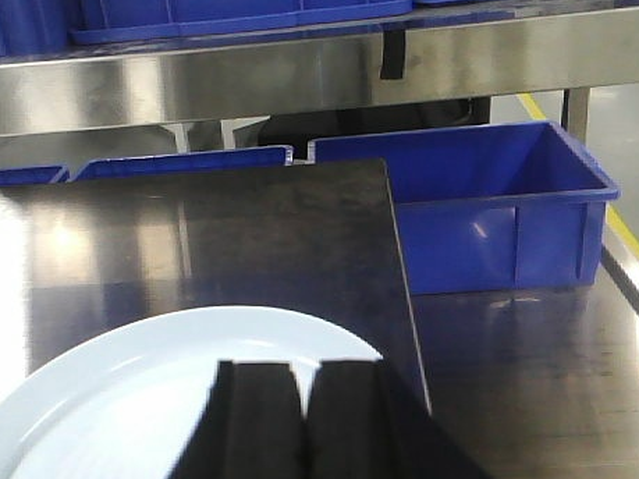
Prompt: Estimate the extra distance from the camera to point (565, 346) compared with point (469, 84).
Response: 436 millimetres

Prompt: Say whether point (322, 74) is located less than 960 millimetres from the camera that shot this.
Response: Yes

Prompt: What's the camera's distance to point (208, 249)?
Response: 467 millimetres

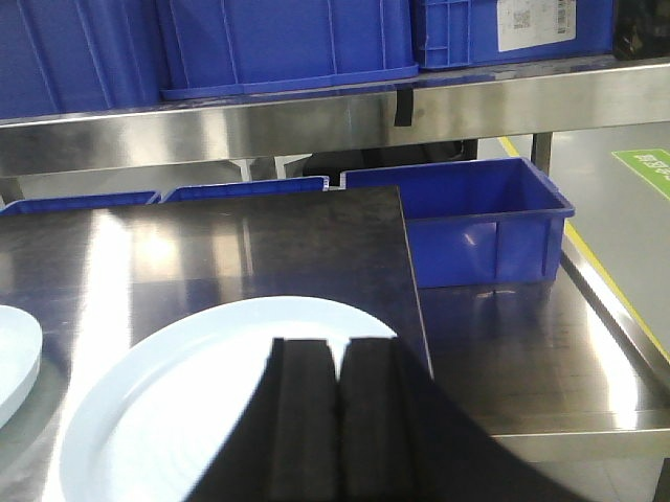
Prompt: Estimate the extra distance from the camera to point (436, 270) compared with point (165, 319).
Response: 723 millimetres

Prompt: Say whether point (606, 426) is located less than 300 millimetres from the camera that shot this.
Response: No

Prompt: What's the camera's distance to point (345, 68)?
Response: 715 millimetres

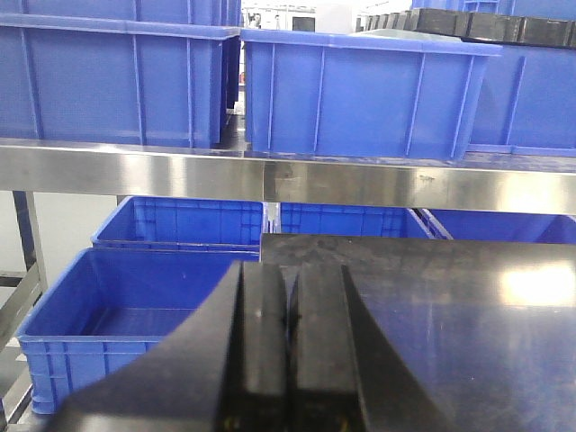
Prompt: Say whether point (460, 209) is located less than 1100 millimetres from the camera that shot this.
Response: Yes

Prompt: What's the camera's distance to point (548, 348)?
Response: 439 millimetres

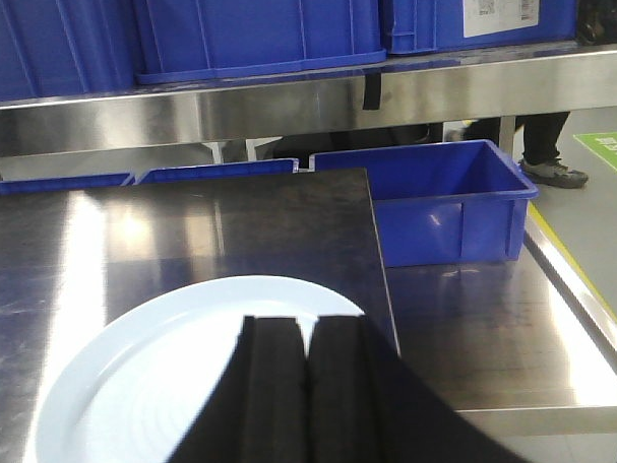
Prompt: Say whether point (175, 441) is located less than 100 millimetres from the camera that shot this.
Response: No

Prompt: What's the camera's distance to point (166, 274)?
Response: 414 millimetres

